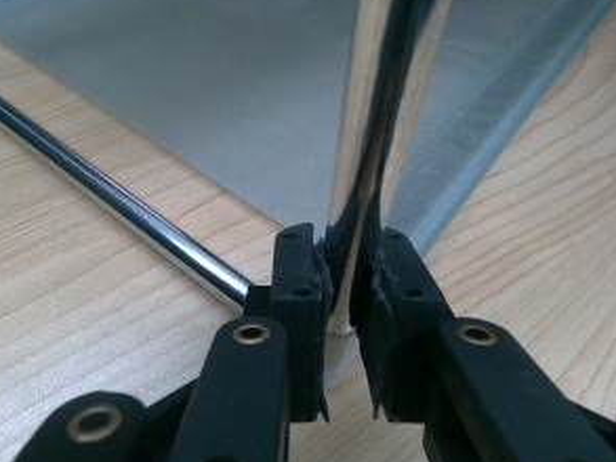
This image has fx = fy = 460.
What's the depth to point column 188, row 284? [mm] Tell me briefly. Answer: Point column 188, row 284 has a depth from the camera of 137 mm.
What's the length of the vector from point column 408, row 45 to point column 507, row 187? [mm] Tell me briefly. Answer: The estimated distance from point column 507, row 187 to point column 408, row 45 is 129 mm.
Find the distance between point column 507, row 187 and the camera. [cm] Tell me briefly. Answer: Seen from the camera, point column 507, row 187 lies at a depth of 17.2 cm.
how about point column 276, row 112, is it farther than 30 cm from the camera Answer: no
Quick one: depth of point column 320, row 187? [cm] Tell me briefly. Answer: The z-distance from the camera to point column 320, row 187 is 16.4 cm.
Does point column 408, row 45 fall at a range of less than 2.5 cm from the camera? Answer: no
